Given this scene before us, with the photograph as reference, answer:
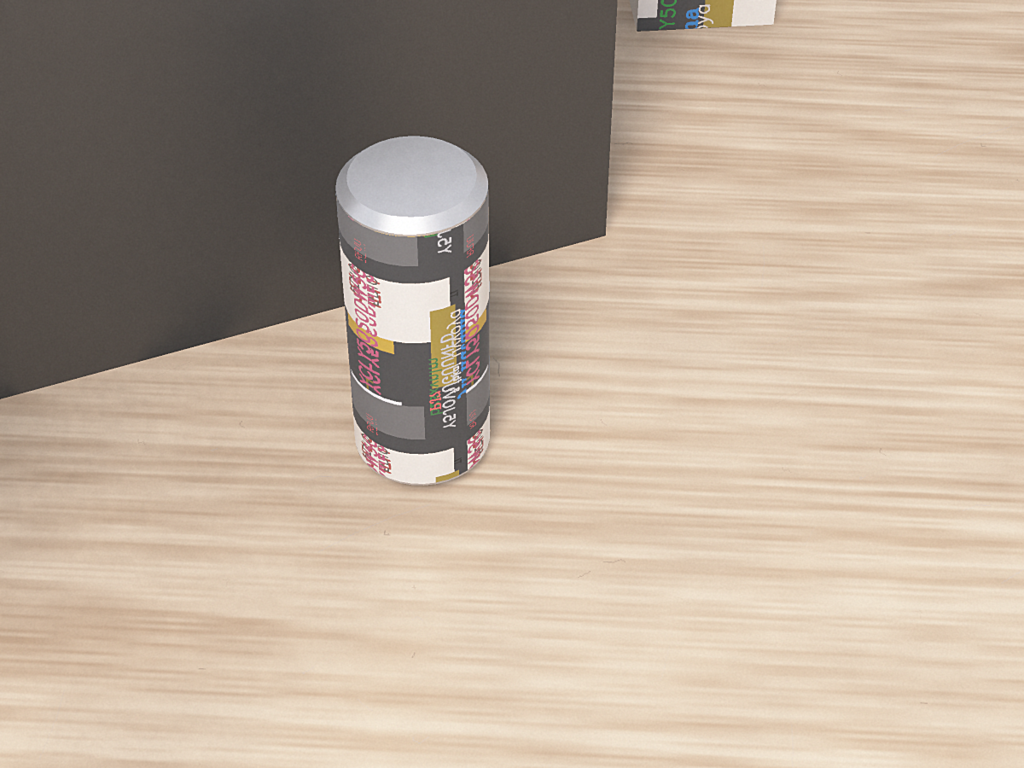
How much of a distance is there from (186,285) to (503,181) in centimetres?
13.8

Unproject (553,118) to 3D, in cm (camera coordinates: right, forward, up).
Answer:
(1.7, 78.6, 11.0)

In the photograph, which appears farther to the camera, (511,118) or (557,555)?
(511,118)

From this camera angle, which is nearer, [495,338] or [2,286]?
[2,286]

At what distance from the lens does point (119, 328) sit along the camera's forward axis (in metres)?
0.770

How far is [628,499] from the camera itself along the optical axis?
73.3 centimetres

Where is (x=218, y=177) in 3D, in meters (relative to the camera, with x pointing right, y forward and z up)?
(-0.114, 0.738, 0.080)

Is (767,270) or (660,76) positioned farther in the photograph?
(660,76)

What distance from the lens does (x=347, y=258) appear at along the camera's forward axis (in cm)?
66.8

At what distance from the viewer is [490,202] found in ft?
2.635

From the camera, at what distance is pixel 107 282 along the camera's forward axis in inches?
29.58

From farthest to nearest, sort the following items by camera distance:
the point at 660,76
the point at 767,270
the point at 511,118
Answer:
the point at 660,76 > the point at 767,270 > the point at 511,118

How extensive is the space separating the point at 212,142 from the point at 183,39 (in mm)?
48

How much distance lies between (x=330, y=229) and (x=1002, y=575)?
0.977 feet

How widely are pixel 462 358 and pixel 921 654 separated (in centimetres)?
19.6

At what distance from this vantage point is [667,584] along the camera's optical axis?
703 mm

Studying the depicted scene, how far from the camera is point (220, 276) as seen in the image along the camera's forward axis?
77.2cm

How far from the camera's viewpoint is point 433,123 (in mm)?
762

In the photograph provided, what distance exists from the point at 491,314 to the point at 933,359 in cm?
18.5

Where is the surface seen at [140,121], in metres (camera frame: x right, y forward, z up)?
(-0.138, 0.707, 0.097)

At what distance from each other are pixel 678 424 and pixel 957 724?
16.8 centimetres

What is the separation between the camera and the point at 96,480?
2.424 ft

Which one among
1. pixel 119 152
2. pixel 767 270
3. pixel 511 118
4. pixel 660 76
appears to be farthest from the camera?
pixel 660 76
